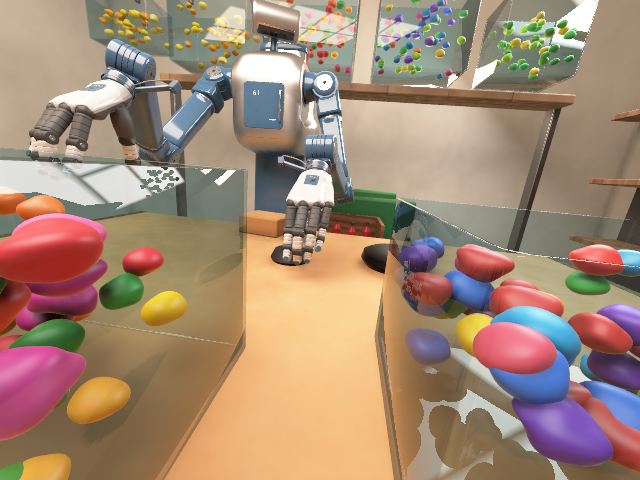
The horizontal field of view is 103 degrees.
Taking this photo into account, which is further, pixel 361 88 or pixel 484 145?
pixel 484 145

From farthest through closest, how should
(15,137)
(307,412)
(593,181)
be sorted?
(15,137)
(593,181)
(307,412)

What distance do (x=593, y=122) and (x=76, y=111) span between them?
3.211 m

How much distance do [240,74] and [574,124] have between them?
8.694 ft

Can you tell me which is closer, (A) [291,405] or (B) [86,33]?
(A) [291,405]

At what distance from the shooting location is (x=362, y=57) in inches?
84.99

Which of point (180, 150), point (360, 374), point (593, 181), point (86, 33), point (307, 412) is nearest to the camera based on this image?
point (307, 412)

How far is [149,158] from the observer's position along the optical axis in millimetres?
955

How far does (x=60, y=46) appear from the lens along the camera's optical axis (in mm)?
1979

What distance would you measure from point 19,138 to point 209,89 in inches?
70.68

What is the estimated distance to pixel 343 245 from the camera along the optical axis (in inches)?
35.53

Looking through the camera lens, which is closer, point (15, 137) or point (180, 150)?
point (180, 150)

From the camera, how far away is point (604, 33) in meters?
1.925

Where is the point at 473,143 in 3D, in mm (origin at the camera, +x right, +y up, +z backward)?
(1342, 844, -2216)

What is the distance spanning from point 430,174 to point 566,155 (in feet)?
3.611

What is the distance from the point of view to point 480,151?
2224 mm

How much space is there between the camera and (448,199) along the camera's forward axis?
7.724 ft

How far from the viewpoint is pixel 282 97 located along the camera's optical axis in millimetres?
1085

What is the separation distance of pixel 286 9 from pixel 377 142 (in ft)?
4.655

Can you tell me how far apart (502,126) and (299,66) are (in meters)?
1.981

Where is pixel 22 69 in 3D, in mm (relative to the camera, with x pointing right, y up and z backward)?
(-2083, 1194, -1775)

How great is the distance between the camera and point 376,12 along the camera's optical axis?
81.44 inches

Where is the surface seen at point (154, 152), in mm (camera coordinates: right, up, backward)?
(-565, 299, -865)
